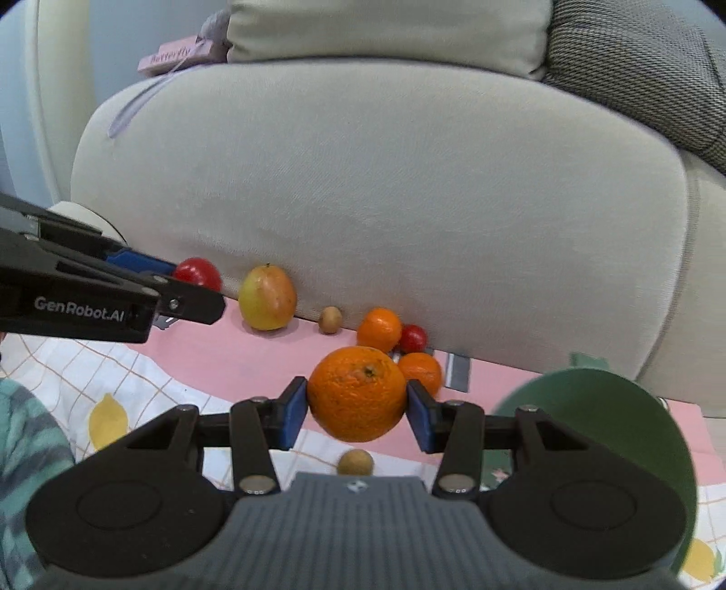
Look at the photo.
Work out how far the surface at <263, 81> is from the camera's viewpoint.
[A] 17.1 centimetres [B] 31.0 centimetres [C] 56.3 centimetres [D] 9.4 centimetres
[B] 31.0 centimetres
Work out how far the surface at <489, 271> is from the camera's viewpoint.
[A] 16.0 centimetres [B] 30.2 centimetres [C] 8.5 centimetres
[B] 30.2 centimetres
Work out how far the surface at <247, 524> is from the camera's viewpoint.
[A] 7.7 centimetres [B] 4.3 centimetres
[B] 4.3 centimetres
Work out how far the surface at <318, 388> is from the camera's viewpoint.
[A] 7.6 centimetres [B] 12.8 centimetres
[B] 12.8 centimetres
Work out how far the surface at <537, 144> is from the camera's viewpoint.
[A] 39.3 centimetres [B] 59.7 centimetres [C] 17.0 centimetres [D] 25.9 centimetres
[D] 25.9 centimetres
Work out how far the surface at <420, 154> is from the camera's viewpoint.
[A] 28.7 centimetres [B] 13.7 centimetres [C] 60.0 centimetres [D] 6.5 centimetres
[A] 28.7 centimetres
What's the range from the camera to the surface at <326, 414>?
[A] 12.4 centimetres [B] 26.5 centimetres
[A] 12.4 centimetres
